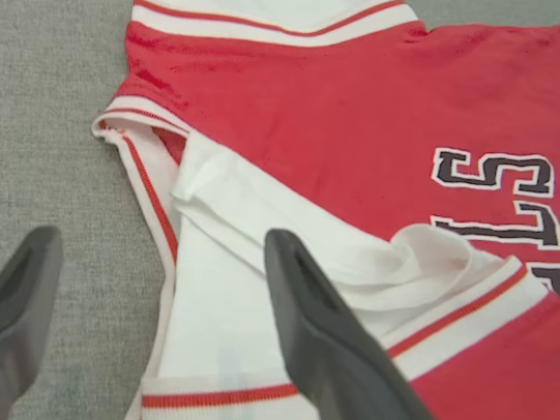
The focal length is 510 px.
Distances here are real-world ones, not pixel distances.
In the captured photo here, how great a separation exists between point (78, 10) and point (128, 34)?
0.036 m

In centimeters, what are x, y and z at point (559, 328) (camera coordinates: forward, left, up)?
(21.6, -10.1, -4.4)

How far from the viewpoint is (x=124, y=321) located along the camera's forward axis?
16.6 centimetres

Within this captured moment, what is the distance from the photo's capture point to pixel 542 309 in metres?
0.213

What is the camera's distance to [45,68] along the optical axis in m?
0.207

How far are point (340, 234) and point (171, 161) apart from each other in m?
0.071

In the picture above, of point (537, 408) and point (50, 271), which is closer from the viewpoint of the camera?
point (50, 271)

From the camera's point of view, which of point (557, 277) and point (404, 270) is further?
point (557, 277)

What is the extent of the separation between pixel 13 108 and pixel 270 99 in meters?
0.114

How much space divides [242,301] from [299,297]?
81 mm

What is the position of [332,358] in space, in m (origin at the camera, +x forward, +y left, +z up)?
(0.082, -0.008, -0.023)

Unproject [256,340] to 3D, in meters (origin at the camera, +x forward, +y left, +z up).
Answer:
(0.162, 0.008, -0.041)

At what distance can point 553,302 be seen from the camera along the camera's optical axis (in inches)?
8.56

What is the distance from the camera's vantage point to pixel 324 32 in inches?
10.83

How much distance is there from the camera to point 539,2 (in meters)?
0.410

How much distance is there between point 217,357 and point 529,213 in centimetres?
17.3

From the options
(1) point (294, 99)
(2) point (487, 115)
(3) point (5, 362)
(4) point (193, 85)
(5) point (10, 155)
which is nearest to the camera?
(3) point (5, 362)

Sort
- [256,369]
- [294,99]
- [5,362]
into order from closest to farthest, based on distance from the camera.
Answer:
[5,362] < [256,369] < [294,99]

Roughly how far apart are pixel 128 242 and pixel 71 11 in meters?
0.131

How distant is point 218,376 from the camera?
149 millimetres

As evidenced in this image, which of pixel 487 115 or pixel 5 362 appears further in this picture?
pixel 487 115

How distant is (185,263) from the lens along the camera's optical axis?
6.57 inches

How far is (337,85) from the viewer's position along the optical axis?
0.259 meters
